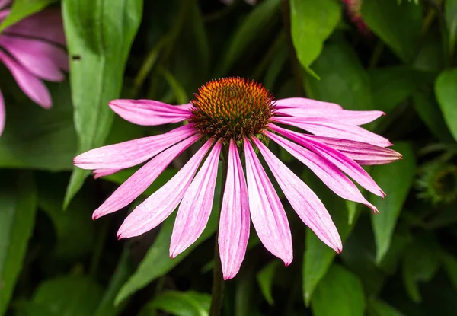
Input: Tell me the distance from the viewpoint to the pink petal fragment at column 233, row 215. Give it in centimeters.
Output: 23.0 centimeters
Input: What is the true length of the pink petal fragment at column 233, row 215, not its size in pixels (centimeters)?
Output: 3.8 centimeters
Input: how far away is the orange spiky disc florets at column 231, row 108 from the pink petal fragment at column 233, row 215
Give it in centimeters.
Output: 5.0 centimeters
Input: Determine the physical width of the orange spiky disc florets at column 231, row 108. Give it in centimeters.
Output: 2.7 centimeters
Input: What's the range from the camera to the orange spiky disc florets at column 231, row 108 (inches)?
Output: 10.5 inches
